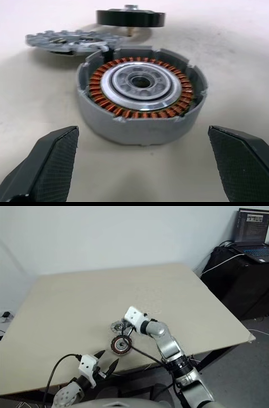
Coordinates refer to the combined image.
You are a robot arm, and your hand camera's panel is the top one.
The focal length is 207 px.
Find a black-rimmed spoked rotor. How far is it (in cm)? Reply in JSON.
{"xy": [131, 18], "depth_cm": 21.1}
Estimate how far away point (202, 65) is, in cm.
21.1
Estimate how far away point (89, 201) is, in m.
0.105
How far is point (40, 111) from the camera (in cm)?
15.0
